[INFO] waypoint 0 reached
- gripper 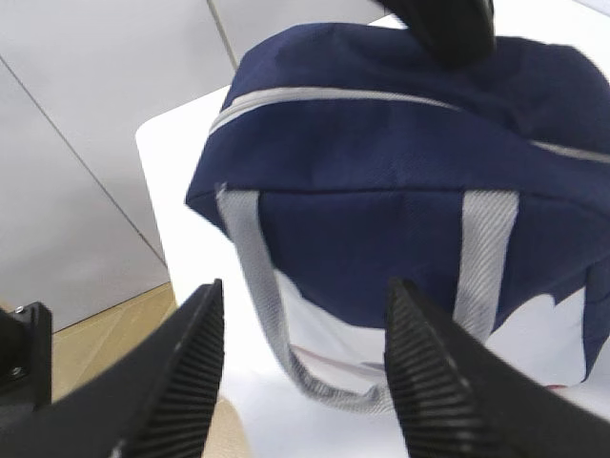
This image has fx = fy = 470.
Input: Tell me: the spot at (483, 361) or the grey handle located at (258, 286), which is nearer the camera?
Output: the spot at (483, 361)
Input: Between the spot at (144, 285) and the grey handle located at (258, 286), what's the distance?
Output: 136.8 cm
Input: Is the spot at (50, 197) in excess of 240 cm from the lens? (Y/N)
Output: N
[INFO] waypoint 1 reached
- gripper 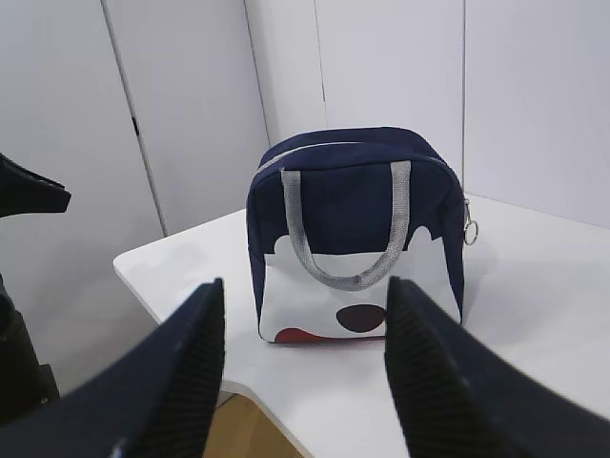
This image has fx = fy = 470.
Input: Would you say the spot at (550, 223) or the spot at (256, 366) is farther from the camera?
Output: the spot at (550, 223)
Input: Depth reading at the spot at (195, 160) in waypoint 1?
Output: 128.7 cm
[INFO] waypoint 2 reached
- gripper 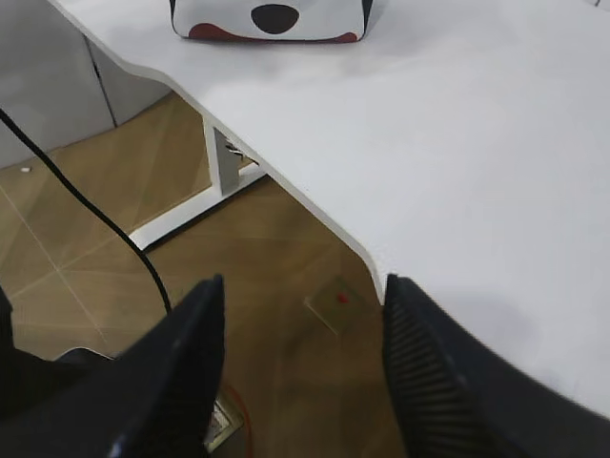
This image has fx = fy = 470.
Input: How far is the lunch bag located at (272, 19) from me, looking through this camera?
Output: 53.3 cm
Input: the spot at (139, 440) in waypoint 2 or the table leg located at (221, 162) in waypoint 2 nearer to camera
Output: the spot at (139, 440) in waypoint 2
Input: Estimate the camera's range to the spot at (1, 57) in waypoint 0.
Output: 90.6 cm
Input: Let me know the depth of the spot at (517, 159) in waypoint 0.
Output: 19.0 cm
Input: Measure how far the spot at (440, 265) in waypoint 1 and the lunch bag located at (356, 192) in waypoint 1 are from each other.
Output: 12.9 cm
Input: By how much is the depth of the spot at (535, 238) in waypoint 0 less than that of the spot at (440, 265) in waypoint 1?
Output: 31.4 cm
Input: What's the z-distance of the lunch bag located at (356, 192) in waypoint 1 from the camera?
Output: 46.6 cm
